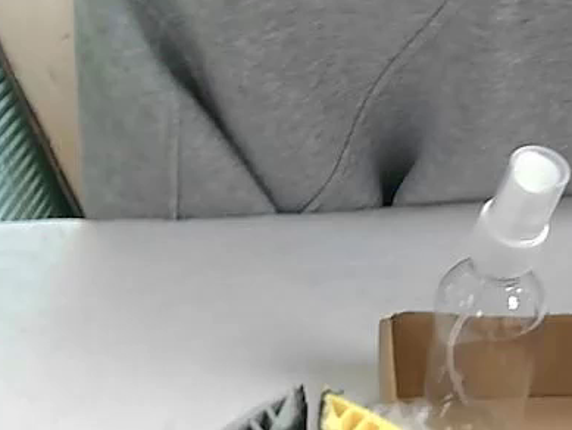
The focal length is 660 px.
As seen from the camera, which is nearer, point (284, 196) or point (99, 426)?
point (99, 426)

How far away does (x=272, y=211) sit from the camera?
0.507 metres

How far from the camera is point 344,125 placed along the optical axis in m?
0.449

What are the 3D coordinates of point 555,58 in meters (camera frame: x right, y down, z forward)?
(0.170, -0.100, 0.415)

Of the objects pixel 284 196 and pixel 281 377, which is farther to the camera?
pixel 284 196

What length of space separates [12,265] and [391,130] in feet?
0.903

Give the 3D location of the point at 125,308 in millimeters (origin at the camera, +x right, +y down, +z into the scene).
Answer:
(-100, 59, 428)

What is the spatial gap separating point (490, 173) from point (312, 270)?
0.154 m

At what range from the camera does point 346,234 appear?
0.462 metres

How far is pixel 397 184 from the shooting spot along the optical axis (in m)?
0.494

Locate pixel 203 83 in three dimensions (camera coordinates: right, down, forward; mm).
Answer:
(-50, -81, 430)

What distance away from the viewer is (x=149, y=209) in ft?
1.655

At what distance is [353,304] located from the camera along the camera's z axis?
40.4cm

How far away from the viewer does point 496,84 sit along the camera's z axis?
16.81 inches

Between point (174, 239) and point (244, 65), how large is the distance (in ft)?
0.446

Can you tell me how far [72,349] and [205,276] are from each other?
9.1 cm

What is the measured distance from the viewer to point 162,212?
505mm

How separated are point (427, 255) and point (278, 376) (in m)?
0.135

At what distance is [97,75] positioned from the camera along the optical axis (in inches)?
16.86

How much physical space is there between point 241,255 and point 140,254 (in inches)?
2.84
